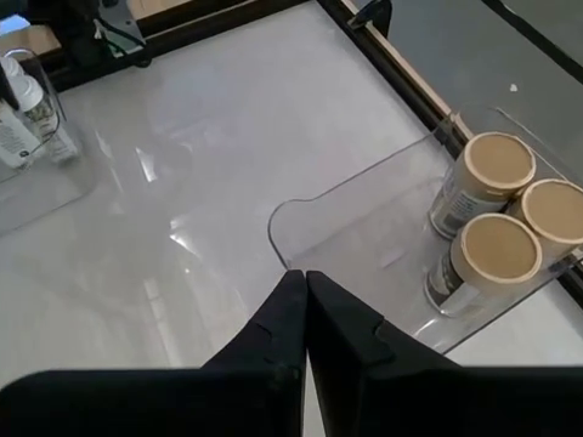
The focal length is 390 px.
I want to know how far the jar at (30, 90) is from the camera. Use millimetres. 414 mm
Estimate how far from the lens point (467, 85) is. Use millimetres. 1712 mm
What's the z-distance of point (562, 35) from the camera? Use millimetres. 1829 mm
Next, the distance between the jar at (30, 90) and point (567, 344). Use millimetres. 608 mm
Camera distance of point (323, 270)? Use millimetres. 426 mm
